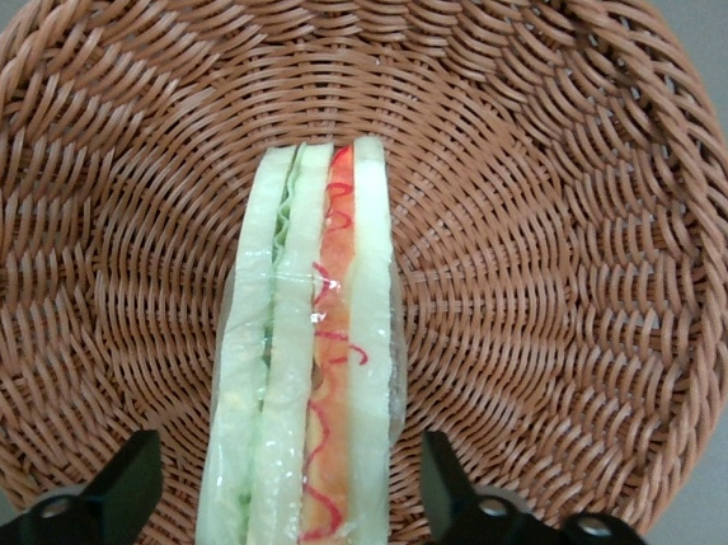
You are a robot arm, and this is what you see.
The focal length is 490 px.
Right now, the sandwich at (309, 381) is 3.8cm from the gripper tips.
